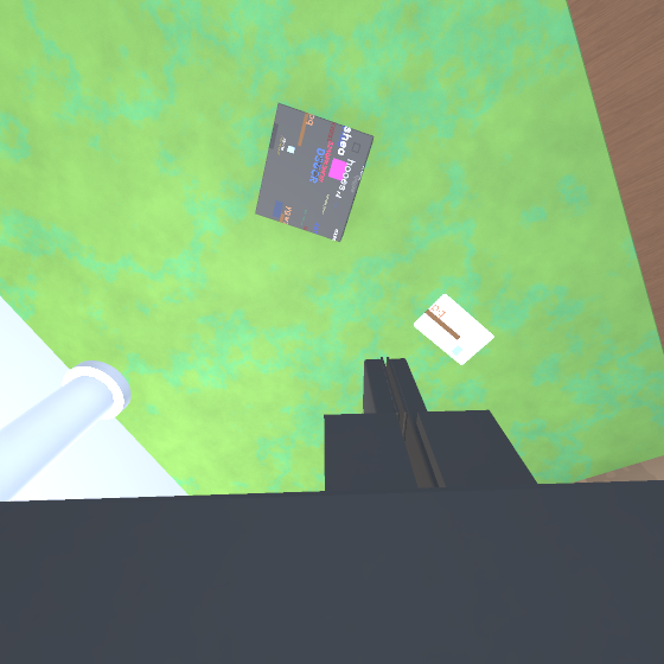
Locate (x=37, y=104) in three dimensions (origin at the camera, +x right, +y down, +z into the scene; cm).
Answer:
(-31.4, -24.2, 37.2)

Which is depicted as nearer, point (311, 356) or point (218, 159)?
point (218, 159)

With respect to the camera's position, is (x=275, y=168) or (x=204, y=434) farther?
(x=204, y=434)

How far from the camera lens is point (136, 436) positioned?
54.9 cm

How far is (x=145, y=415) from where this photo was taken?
53.0 centimetres

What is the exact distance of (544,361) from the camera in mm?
436

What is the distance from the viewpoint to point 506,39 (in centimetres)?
31.6

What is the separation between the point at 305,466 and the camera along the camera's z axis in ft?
1.779

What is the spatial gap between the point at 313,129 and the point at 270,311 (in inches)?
8.28

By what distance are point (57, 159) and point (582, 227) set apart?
58.1cm

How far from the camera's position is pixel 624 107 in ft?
2.668

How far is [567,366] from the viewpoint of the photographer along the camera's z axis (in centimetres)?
43.7

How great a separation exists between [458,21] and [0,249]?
57.5 cm

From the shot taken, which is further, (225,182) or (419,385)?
(419,385)

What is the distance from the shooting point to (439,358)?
44.8 centimetres

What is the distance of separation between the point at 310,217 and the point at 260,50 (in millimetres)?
164

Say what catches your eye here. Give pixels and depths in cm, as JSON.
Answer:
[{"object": "card", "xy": [453, 330], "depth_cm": 43.0}, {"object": "box", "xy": [312, 172], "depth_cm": 33.1}]

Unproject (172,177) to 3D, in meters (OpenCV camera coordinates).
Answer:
(-0.177, -0.172, 0.389)
